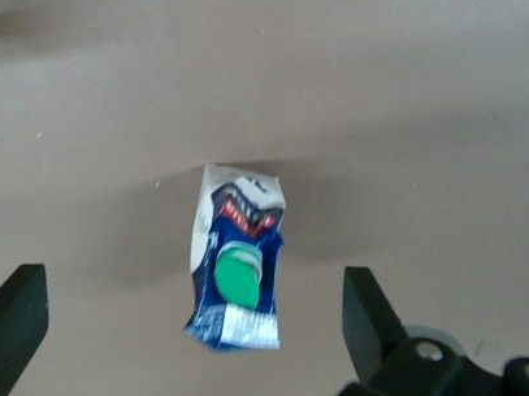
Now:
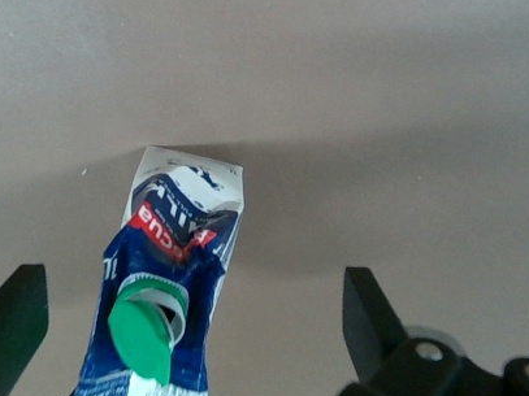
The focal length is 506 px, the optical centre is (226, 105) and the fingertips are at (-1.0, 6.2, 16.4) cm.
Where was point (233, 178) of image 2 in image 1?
[275, 186]
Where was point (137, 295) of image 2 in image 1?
[233, 255]
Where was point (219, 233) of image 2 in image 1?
[276, 219]
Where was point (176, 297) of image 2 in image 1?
[256, 256]
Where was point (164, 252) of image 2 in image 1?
[244, 230]
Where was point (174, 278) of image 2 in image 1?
[254, 244]
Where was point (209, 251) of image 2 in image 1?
[273, 230]
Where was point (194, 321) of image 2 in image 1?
[265, 273]
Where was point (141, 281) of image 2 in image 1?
[234, 246]
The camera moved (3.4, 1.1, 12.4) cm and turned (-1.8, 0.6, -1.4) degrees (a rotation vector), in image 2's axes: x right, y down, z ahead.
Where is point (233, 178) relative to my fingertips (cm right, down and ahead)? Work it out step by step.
Match in image 1: (275, 186)
Lens distortion: small
With the camera's turn undone = (275, 186) rotated by (1.8, -0.6, 1.4) degrees = (268, 171)
Disparity in x = 268 - 233 = 35 px
Pixels from centre = 268 - 226 = 42 px
Depth = (focal length × move right - pixels from centre × move ahead) / disparity = (506 × 3.4 - 42 × 12.4) / 35 = (1720.4 - 520.8) / 35 = 1199.6 / 35 = 34.3 cm
Right of the camera = (x - centre x) × depth / focal length = (233 - 226) × 34.3 / 506 = 0.5 cm
Down from the camera = (y - centre y) × depth / focal length = (178 - 105) × 34.3 / 506 = 4.9 cm
From the fingertips = (right, down, depth) - fingertips = (0.5, 4.9, 34.3) - (-1.0, 6.2, 16.4) = (1.5, -1.3, 17.9) cm
Is that point where the fingertips would close? no
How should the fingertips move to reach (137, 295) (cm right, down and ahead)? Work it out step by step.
Match in image 1: (233, 255)
Lens distortion: small
With the camera's turn undone = (233, 255) rotated by (1.8, -0.6, 1.4) degrees = (224, 238)
Disparity in x = 224 - 137 = 87 px
Pixels from centre = 224 - 226 = -2 px
Depth = (focal length × move right - pixels from centre × move ahead) / disparity = (506 × 3.4 - (-2) × 12.4) / 87 = (1720.4 - (-24.8)) / 87 = 1745.2 / 87 = 20.1 cm
Right of the camera = (x - centre x) × depth / focal length = (137 - 226) × 20.1 / 506 = -3.5 cm
Down from the camera = (y - centre y) × depth / focal length = (295 - 105) × 20.1 / 506 = 7.5 cm
From the fingertips = (right, down, depth) - fingertips = (-3.5, 7.5, 20.1) - (-1.0, 6.2, 16.4) = (-2.5, 1.3, 3.7) cm
Is that point where the fingertips would close? no
